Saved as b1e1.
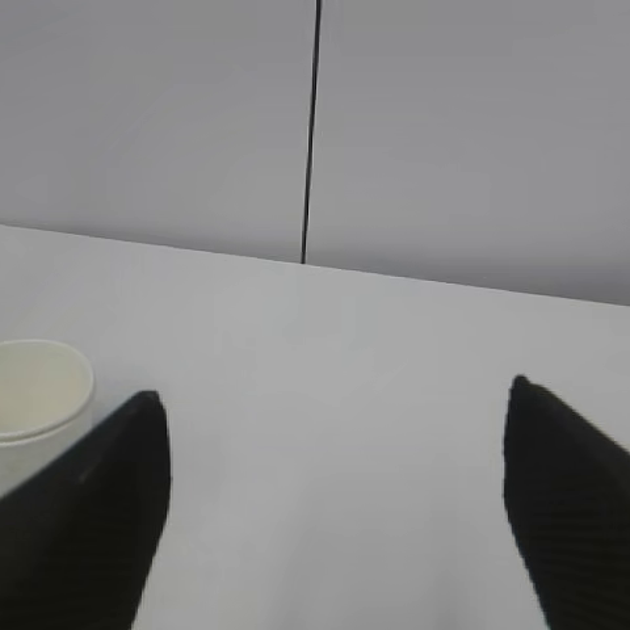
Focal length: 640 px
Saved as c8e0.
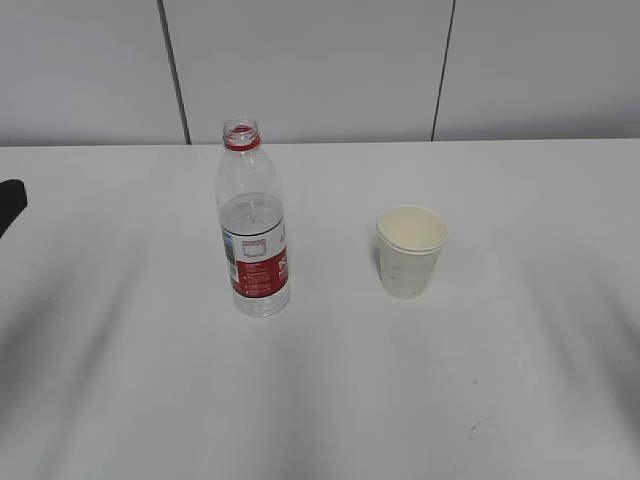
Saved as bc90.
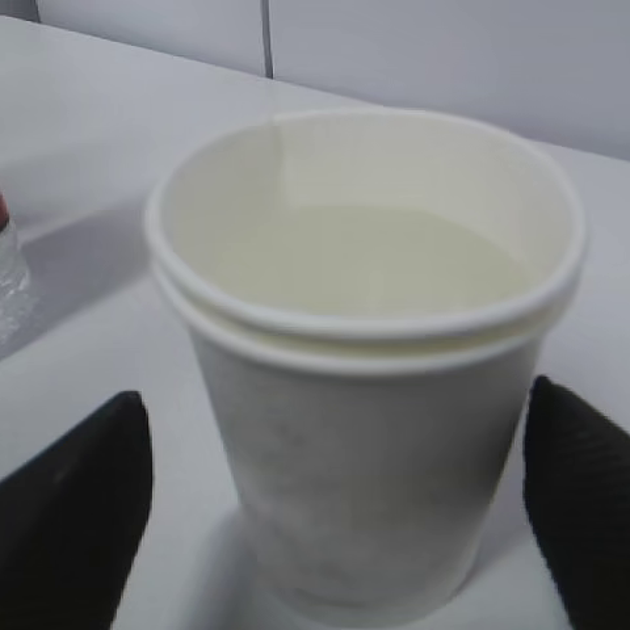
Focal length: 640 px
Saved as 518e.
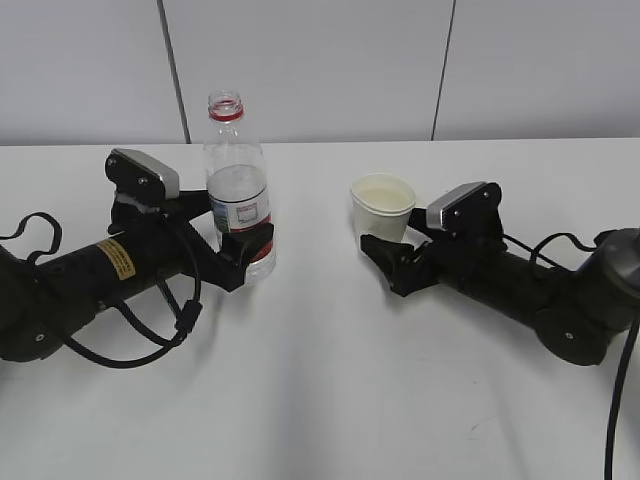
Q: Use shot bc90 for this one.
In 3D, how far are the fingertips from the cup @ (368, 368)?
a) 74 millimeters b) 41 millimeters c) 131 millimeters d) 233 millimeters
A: b
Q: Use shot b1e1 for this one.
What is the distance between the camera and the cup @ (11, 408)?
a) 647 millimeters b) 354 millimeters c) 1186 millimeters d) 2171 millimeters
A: b
